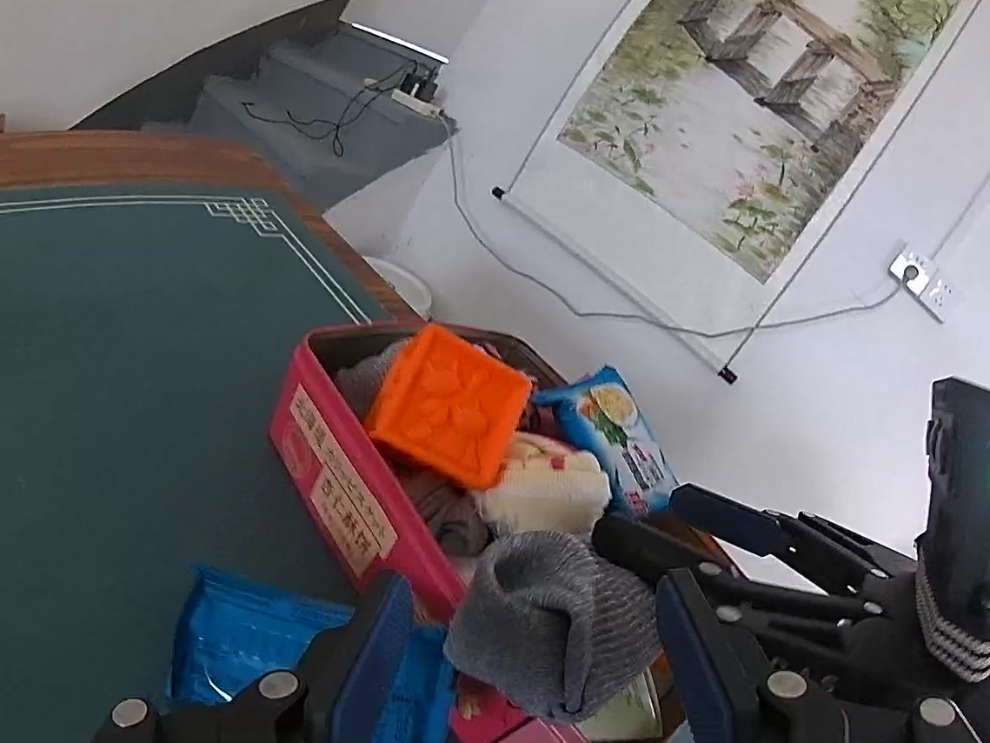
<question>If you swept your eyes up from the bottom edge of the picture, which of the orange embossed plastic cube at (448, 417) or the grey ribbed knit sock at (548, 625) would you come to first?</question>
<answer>The grey ribbed knit sock.</answer>
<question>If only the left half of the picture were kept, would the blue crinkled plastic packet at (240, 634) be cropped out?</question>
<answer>No.</answer>
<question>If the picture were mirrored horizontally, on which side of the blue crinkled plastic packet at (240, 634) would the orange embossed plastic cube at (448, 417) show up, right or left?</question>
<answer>Left.</answer>
